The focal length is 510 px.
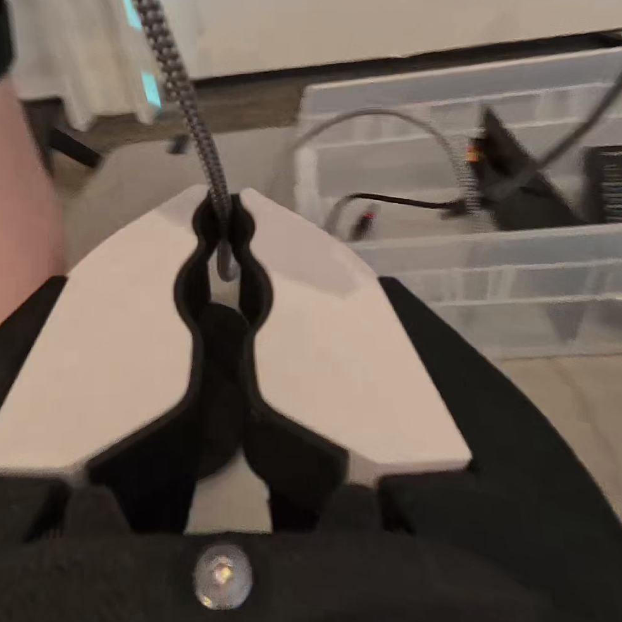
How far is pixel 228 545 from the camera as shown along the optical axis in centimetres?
5.7

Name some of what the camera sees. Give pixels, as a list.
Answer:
- clear bin (544, 257)

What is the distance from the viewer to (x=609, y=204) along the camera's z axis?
375mm

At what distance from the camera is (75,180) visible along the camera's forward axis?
1976mm

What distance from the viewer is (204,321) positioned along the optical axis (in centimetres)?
33.5

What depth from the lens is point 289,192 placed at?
46.9 centimetres

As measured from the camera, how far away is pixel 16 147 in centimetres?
18.5

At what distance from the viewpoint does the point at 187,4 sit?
7.585 feet

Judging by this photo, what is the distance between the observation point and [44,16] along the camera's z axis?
80.10 inches

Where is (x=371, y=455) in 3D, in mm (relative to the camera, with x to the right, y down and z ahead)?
(7, 17, 72)
